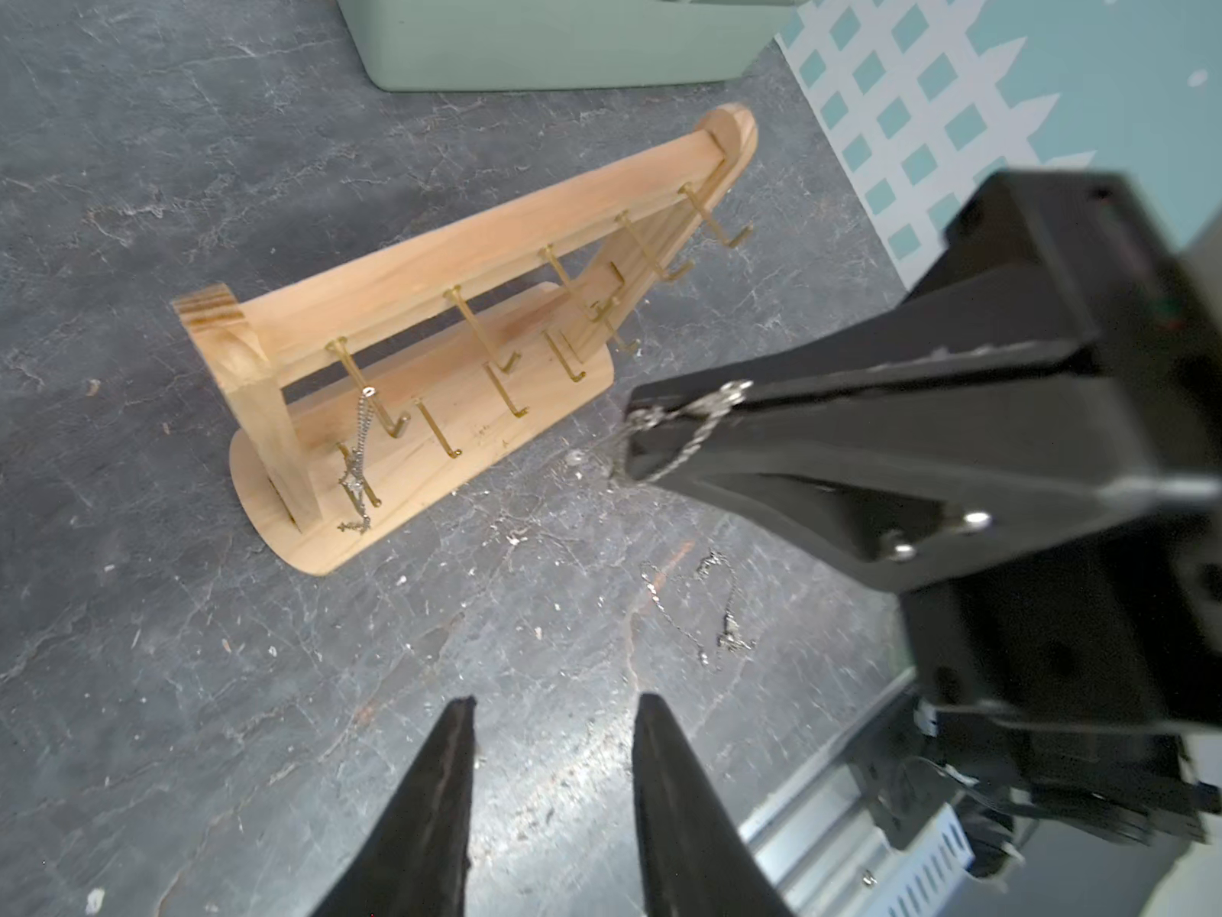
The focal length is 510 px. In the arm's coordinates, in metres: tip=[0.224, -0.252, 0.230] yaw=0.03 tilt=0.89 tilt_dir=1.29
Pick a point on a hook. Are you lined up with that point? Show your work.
Hook: at (450, 294)
Where the gripper would land if lowered straight down: (417, 681)
Error right in the image ≈ -0.019 m, ignoring height (the point only appears right of the landing spot because of the viewpoint)
Error up in the image ≈ 0.114 m
Image right, in the arm's axes = (cos(yaw), sin(yaw)) = (cos(0.03), sin(0.03)) = (1.000, 0.030)
Image up, in the arm's axes = (-sin(yaw), cos(yaw)) = (-0.030, 1.000)
Move = error right * image right + error up * image up = -0.019 * (1.000, 0.030) + 0.114 * (-0.030, 1.000) = (-0.022, 0.113) m
New position = tip + move = (0.224, -0.252) + (-0.022, 0.113) = (0.202, -0.139) m
Length of the move = sqrt((-0.022)^2 + 0.113^2) = 0.115 m
Lined up (within 0.02 m)? 0.115 >= 0.02, so no
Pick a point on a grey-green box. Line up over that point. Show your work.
Grey-green box: at (476, 46)
Where the gripper would land if lowered straight down: (417, 681)
Error right in the image ≈ 0.001 m
Error up in the image ≈ 0.398 m
Image right, in the arm's axes = (cos(yaw), sin(yaw)) = (cos(0.03), sin(0.03)) = (1.000, 0.030)
Image up, in the arm's axes = (-sin(yaw), cos(yaw)) = (-0.030, 1.000)
Move = error right * image right + error up * image up = 0.001 * (1.000, 0.030) + 0.398 * (-0.030, 1.000) = (-0.011, 0.398) m
New position = tip + move = (0.224, -0.252) + (-0.011, 0.398) = (0.213, 0.146) m
Length of the move = sqrt((-0.011)^2 + 0.398^2) = 0.398 m
Lined up to begin with (within 0.02 m)? 0.398 >= 0.02, so no
